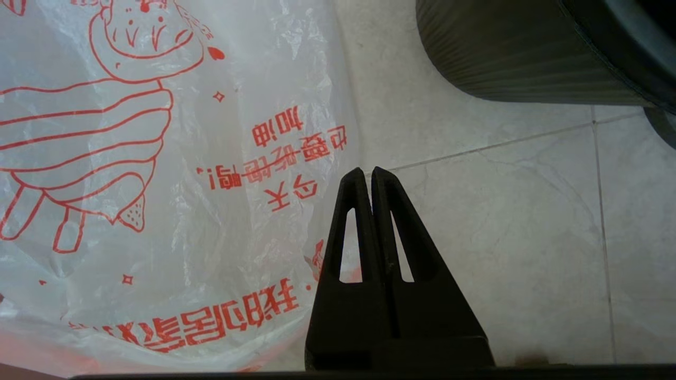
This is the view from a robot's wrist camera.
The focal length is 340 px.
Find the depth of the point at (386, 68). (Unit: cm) Its depth is about 40.3 cm.
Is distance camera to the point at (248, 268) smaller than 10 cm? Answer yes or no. No.
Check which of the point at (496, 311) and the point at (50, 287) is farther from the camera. The point at (496, 311) sits farther back.
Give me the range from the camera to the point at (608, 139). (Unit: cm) It's 40.9 cm away.
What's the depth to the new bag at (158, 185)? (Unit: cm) Estimated at 27.0 cm.
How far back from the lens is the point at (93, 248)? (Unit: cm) 27.9 cm.
